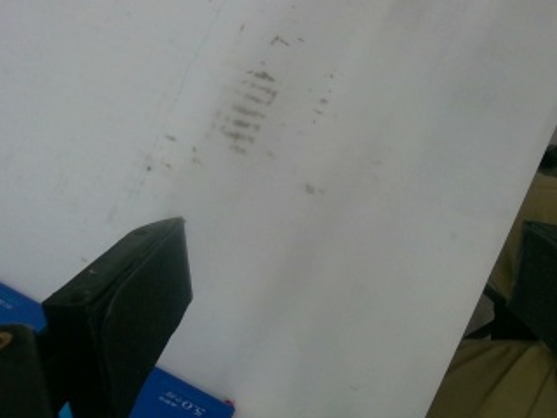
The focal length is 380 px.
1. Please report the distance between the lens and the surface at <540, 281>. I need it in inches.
approx. 3.1 inches
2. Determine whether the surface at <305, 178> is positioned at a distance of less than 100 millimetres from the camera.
no
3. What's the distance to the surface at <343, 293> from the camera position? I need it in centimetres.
approx. 30.3 centimetres
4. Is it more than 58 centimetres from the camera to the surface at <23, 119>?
no
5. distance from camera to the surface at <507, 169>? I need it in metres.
approx. 0.294 metres
